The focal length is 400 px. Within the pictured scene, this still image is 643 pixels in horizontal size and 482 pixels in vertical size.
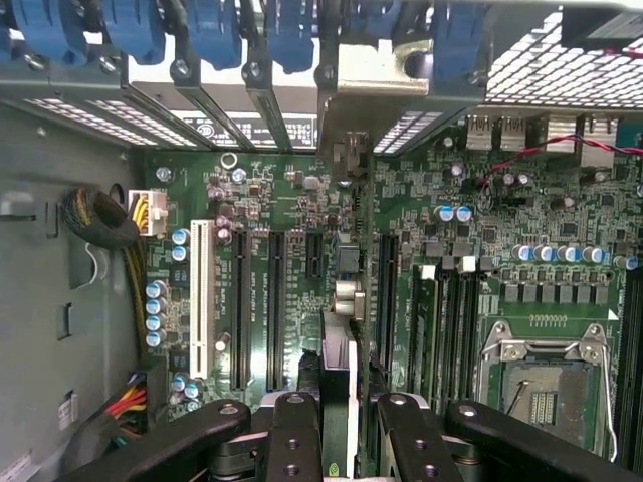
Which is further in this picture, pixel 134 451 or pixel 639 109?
pixel 639 109

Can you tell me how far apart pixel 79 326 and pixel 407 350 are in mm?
166

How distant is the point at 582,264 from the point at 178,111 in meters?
0.226

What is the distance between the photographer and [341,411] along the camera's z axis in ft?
0.409

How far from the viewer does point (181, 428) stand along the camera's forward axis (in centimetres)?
9.0

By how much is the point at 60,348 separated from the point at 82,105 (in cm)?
9.9

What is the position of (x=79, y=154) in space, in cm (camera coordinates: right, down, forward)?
(-10.4, -4.0, 17.0)

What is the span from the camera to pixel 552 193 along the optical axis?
0.727 feet

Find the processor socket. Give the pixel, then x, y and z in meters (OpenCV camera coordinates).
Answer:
(542, 393), at (0.129, 0.086, 0.228)

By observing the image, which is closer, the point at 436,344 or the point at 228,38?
the point at 228,38

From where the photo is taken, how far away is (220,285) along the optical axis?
0.222m

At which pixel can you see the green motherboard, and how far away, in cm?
(301, 201), 22.0 cm

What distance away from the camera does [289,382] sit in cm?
22.5

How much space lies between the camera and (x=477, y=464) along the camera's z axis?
94 mm

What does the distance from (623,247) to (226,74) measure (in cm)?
23.4

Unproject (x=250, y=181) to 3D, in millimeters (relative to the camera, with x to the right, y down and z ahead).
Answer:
(-39, -36, 219)

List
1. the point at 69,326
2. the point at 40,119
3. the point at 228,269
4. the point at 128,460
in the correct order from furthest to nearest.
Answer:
the point at 228,269 > the point at 69,326 > the point at 40,119 > the point at 128,460

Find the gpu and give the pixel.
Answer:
(340, 346)

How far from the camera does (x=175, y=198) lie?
219 millimetres

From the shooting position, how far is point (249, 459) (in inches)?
3.69
